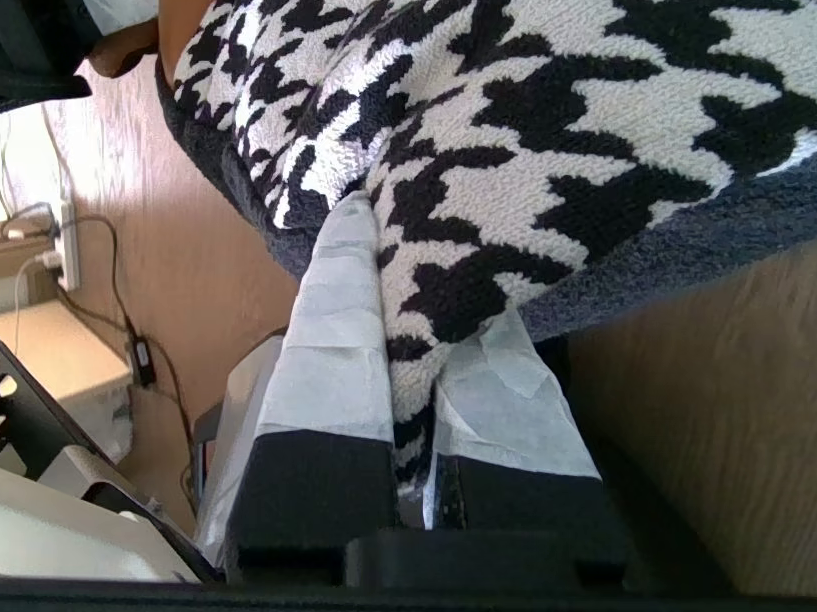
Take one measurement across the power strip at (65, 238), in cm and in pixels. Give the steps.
True span ≈ 20.6 cm
Edge pixels: (62, 200), (71, 291)
Span in the image = √((71 − 62)² + (291 − 200)²) = 91 px
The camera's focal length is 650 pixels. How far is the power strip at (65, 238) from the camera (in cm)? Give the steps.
Distance from the camera = focal length × true span / span in the image = 650 × 20.6 / 91 = 147.1 cm
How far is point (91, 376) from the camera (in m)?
1.300
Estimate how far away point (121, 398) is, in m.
1.327
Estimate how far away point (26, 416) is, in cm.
71.3
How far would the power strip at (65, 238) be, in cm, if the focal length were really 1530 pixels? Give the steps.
Distance from the camera = focal length × true span / span in the image = 1530 × 20.6 / 91 = 346.4 cm
